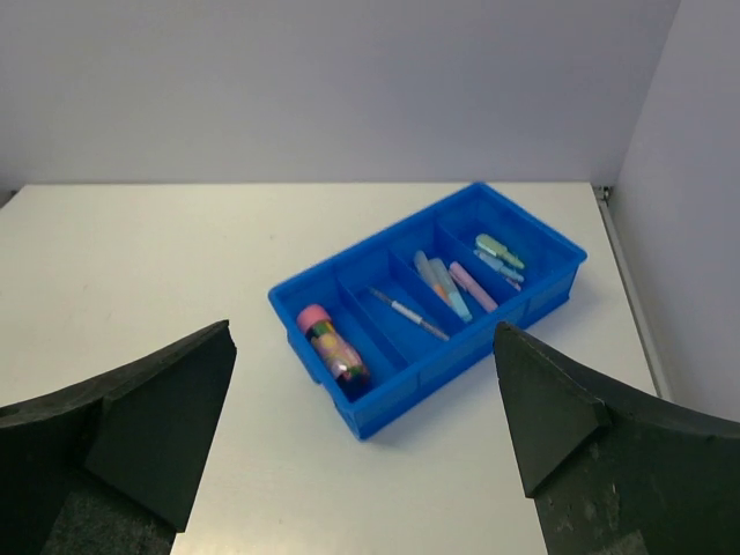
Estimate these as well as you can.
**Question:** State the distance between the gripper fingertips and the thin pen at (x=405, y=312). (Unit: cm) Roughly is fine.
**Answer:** 45 cm

